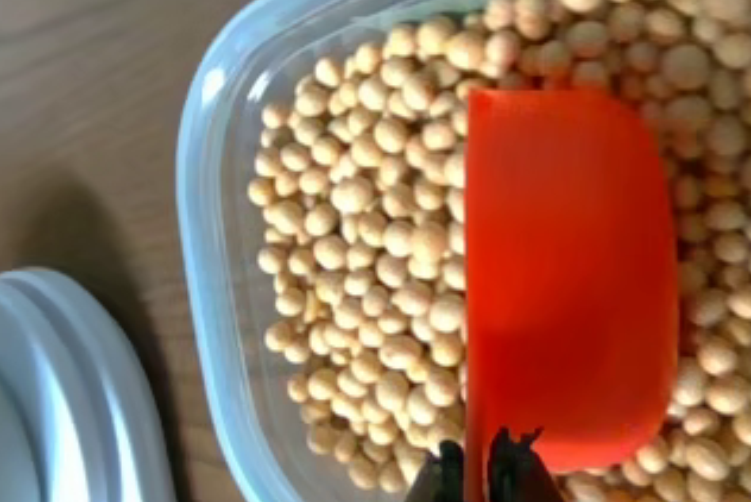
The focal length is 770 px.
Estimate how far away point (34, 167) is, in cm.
35.1
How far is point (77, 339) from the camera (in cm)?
29.5
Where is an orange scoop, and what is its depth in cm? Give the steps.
Pixel: (571, 227)
Edge pixels: (571, 91), (571, 469)
Apparent size = 469 - 91 = 378 px
Physical size ≈ 5.8 cm
Depth = focal length * physical size / apparent size = 770 * 5.8 / 378 = 11.8 cm
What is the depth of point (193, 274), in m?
0.16
